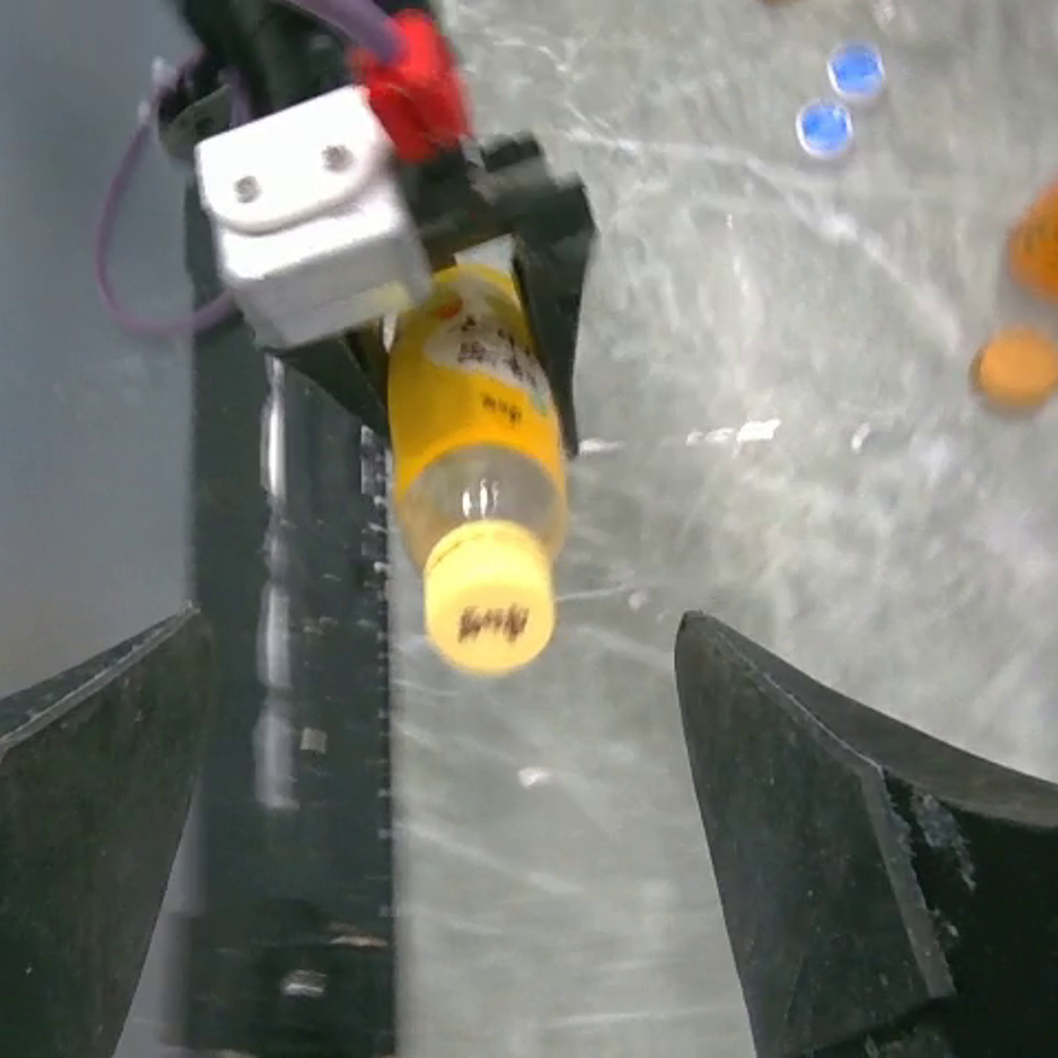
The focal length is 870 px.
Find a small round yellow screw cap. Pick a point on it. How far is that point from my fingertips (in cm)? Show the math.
Where the fingertips would meet: at (443, 632), depth ≈ 14.9 cm
Small round yellow screw cap: at (1019, 369), depth ≈ 43.2 cm
Forward = object depth - fingertip depth = 43.2 - 14.9 = 28.3 cm
Right of the fingertips ≈ 28.0 cm
Down from the fingertips ≈ -9.7 cm
Total distance = sqrt(forward^2 + right^2 + down^2) = sqrt(28.3^2 + 28.0^2 + (-9.7)^2) = 41.0 cm
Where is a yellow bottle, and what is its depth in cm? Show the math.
Position in the image: (474, 430)
Edge pixels: (395, 474), (562, 464)
Apparent size = sqrt((562 - 395)^2 + (474 - 464)^2) = 167 px
Real size ≈ 4.7 cm
Distance = focal length * real size / apparent size = 870 * 4.7 / 167 = 24.5 cm
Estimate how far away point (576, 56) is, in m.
0.53
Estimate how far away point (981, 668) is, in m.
0.42
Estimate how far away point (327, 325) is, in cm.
19.5
